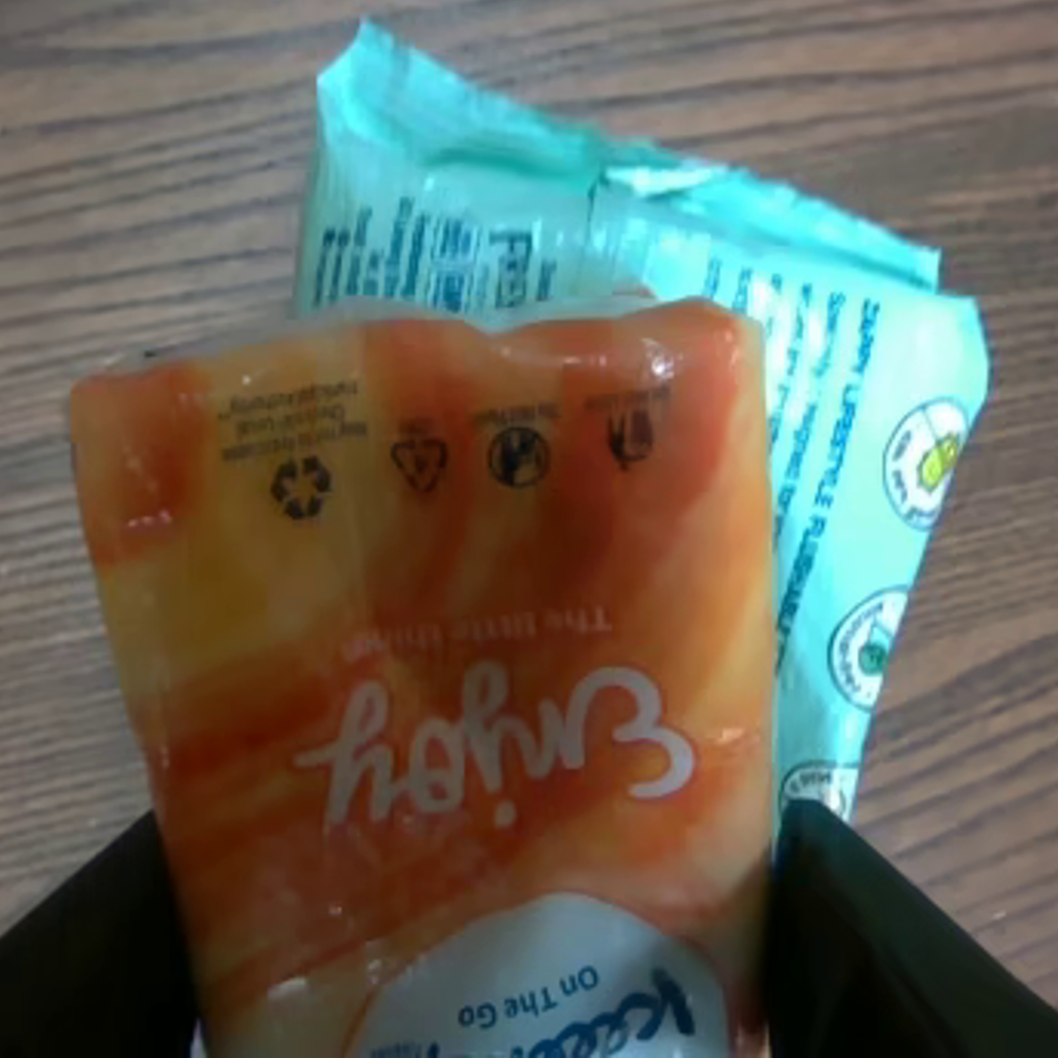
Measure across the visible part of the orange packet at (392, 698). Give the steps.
Actual span ≈ 5.0 cm
Edge pixels: (129, 714), (771, 675)
Apparent span = sqrt((771 - 129)^2 + (714 - 675)^2) = 643 px
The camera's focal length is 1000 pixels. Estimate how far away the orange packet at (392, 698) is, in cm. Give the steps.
Depth = focal length * actual span / apparent span = 1000 * 5.0 / 643 = 7.8 cm
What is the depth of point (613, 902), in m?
0.078
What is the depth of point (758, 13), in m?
0.202
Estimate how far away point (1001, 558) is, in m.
0.224
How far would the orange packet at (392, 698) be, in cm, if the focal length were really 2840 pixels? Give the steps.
Depth = focal length * actual span / apparent span = 2840 * 5.0 / 643 = 22.1 cm
